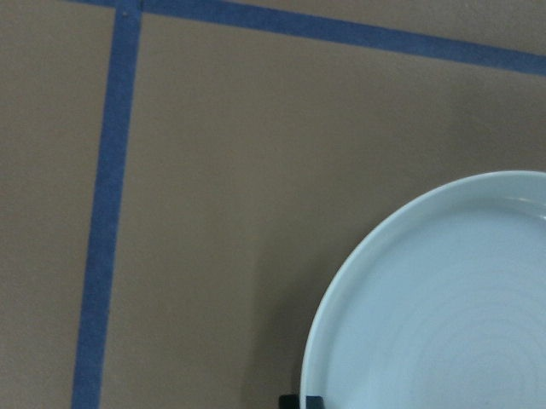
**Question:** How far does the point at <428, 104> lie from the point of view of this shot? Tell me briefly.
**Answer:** Close to 0.180 metres.

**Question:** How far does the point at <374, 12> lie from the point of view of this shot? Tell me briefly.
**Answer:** Close to 0.177 metres.

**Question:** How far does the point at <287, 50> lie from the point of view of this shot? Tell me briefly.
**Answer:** Close to 0.171 metres.

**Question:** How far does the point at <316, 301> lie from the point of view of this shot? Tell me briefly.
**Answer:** Close to 0.171 metres.

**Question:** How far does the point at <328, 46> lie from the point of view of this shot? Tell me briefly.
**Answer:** Close to 0.173 metres.

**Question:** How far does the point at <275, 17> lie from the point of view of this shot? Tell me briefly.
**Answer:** Close to 0.170 metres.

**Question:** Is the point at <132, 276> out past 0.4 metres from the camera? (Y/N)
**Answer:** N.

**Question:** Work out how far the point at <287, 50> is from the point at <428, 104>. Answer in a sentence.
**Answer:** It's about 0.067 metres.

